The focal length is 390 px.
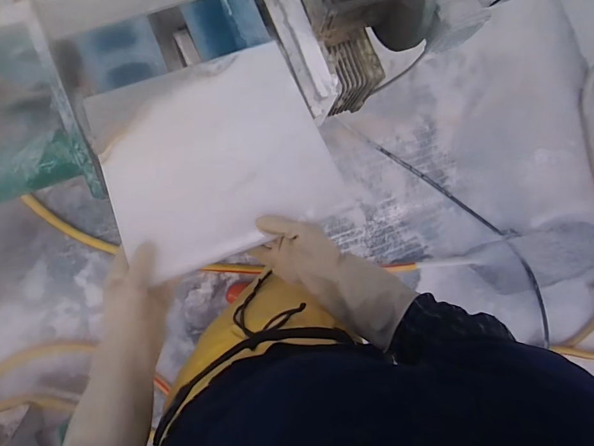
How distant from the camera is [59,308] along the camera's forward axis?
123.0 centimetres

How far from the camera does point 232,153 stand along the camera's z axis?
555 millimetres

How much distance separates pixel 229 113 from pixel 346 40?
296 millimetres

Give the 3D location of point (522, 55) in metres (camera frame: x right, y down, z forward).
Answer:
(0.827, -0.613, 1.421)

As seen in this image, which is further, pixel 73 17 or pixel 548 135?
pixel 548 135

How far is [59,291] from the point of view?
4.032 ft

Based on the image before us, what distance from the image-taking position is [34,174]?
65.7 centimetres

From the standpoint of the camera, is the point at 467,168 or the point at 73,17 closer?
the point at 73,17

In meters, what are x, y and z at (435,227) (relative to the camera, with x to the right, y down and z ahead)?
(0.510, 0.018, 1.422)

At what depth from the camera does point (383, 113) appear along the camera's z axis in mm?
1424

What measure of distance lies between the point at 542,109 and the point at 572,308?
73.2 cm

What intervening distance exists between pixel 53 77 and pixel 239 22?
0.306m

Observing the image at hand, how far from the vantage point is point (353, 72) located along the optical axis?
705mm

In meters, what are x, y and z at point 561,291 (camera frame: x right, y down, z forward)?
(0.949, 0.247, 1.391)

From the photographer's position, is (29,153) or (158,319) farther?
(29,153)

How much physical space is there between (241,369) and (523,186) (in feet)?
4.639

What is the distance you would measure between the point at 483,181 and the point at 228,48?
3.867 ft

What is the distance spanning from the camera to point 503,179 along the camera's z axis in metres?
1.459

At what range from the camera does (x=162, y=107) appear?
1.818 feet

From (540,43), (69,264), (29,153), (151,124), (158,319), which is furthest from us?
(540,43)

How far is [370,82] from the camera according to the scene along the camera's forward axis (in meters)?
0.716

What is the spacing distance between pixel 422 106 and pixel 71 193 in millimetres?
1258

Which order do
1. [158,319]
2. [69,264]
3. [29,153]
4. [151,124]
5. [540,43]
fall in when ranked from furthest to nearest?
[540,43] → [69,264] → [29,153] → [151,124] → [158,319]
